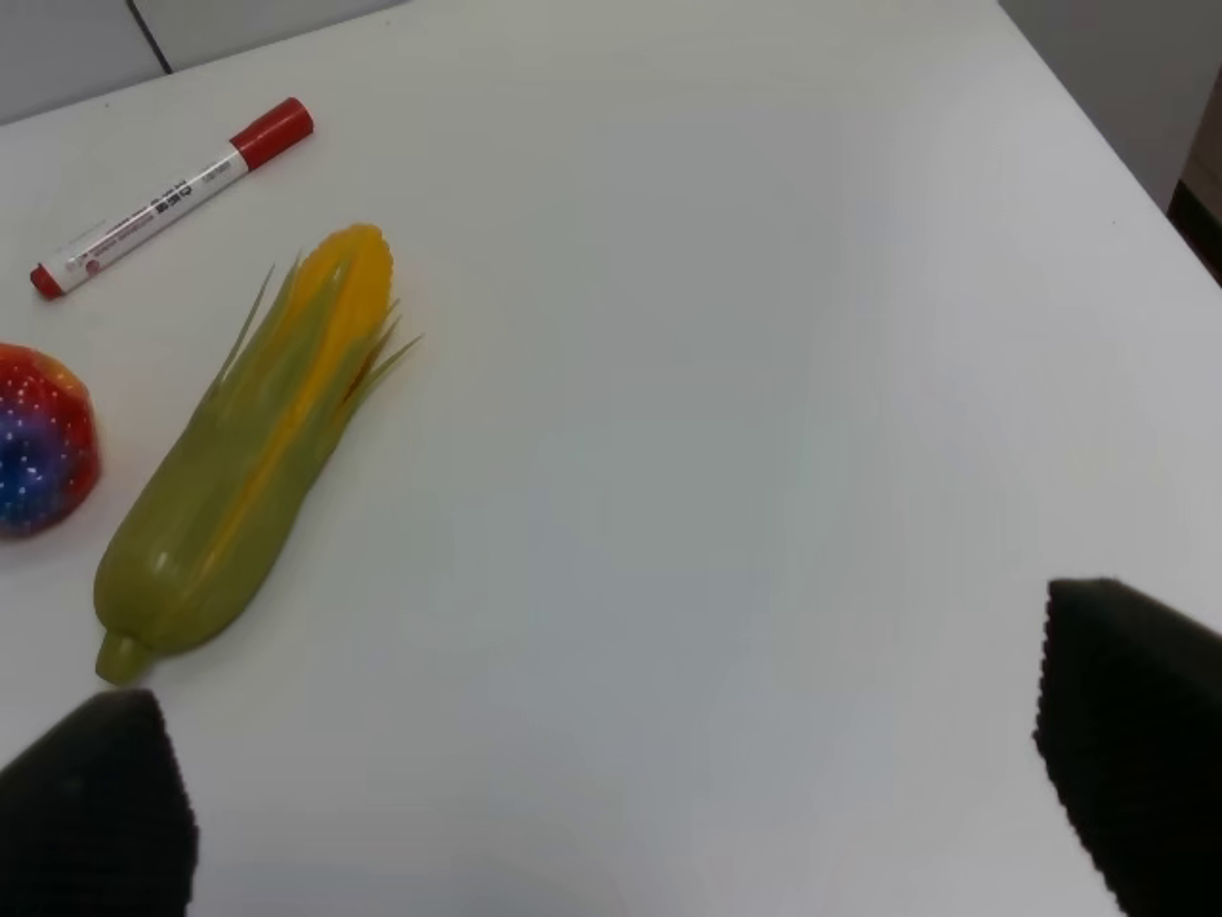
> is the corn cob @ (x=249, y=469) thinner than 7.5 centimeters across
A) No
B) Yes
B
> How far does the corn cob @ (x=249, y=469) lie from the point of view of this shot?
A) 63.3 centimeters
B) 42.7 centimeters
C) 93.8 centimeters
B
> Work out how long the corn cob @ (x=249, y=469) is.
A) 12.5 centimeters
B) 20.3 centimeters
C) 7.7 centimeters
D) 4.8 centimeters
B
